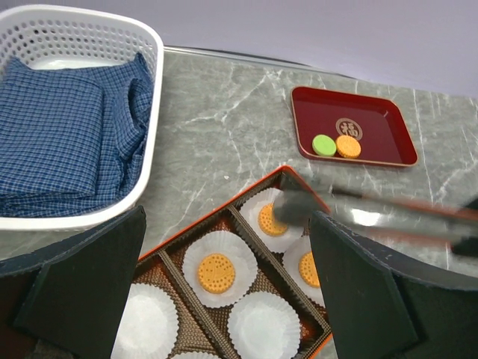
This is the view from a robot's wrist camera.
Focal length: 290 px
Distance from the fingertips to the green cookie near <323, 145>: four hundred nine millimetres.
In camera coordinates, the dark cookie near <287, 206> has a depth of two hundred seventy-two millimetres.
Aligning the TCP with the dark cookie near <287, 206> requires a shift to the right.
